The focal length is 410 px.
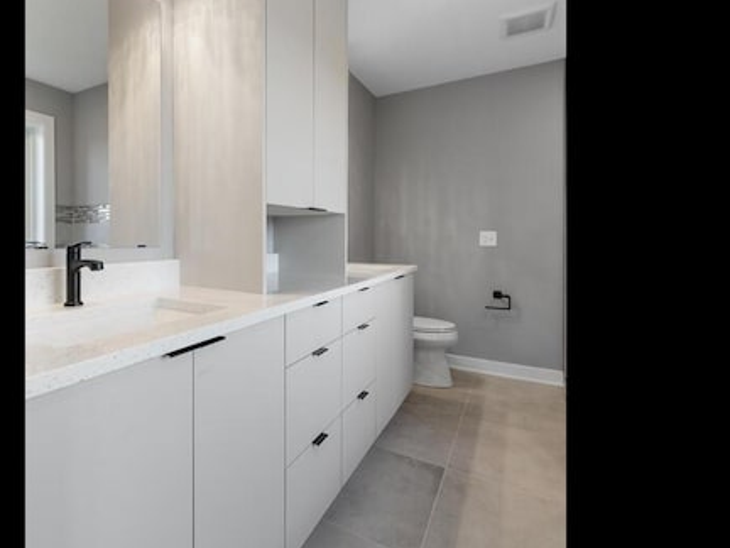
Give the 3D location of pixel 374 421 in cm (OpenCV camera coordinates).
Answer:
(3, 69, 198)

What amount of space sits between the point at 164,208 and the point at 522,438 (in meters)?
2.08

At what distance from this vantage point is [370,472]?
184cm

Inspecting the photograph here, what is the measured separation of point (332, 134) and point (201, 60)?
66 cm

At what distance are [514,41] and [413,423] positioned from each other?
2.44m

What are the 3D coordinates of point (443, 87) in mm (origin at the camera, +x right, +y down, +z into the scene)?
(606, -1479, 3313)

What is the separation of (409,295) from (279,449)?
4.98 feet

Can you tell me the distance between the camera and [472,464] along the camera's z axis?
2002 mm

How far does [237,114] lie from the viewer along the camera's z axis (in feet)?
4.37

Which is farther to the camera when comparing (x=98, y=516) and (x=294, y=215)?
(x=294, y=215)

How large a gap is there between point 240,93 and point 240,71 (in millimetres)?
74

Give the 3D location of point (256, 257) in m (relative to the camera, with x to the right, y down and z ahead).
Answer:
(-0.37, -0.05, 1.36)

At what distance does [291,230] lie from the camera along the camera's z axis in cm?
201

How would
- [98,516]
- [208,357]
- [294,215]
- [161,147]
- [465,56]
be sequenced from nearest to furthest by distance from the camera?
[98,516] → [208,357] → [161,147] → [294,215] → [465,56]

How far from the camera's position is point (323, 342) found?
1.41 m

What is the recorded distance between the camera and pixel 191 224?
144 centimetres

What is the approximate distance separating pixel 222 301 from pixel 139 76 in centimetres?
85

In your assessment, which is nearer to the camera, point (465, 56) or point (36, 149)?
point (36, 149)

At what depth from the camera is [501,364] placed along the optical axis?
129 inches

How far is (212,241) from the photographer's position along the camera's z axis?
141 cm

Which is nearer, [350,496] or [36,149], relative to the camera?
[36,149]

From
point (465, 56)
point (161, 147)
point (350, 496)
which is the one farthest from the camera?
point (465, 56)

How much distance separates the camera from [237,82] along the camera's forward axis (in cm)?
132
